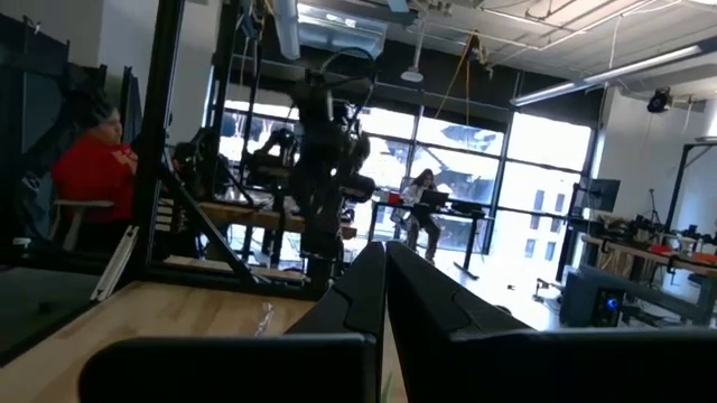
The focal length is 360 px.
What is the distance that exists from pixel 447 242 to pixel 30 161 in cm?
428.4

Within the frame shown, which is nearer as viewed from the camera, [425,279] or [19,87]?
[425,279]

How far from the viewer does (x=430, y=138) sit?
179.63 inches

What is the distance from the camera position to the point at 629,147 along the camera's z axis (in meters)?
4.37

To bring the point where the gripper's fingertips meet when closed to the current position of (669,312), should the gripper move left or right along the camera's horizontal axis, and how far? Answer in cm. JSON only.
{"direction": "right", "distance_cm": 245.5}

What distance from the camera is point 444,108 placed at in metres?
4.53

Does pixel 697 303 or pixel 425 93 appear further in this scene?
pixel 425 93

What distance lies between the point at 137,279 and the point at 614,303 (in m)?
3.40

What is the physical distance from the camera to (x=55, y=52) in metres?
2.96

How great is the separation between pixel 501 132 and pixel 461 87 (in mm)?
766

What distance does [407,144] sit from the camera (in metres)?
4.55

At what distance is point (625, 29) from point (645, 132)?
157.1 centimetres

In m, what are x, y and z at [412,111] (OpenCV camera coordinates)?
(0.693, -1.066, 4.504)

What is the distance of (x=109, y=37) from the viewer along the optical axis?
3371mm

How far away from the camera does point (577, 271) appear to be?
3.20m

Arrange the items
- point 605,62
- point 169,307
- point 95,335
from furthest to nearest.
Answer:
point 605,62 → point 169,307 → point 95,335

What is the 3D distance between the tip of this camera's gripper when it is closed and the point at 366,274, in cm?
2.9

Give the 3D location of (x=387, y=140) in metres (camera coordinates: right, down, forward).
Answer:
(0.378, -0.711, 4.531)

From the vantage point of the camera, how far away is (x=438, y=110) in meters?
4.53

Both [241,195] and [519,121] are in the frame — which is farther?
[519,121]

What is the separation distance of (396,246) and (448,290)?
0.03 metres

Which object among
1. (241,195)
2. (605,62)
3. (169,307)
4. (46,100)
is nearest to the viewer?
(169,307)

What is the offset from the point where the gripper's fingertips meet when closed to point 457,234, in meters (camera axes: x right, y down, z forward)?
(1.248, 0.437, 4.442)

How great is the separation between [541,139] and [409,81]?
6.130 ft

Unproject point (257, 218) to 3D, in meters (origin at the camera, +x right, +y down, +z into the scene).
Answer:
(-0.453, 0.096, 1.670)

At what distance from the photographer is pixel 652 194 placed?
427.3 centimetres

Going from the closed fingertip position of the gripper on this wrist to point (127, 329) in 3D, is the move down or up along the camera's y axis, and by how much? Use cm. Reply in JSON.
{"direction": "down", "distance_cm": 17.3}
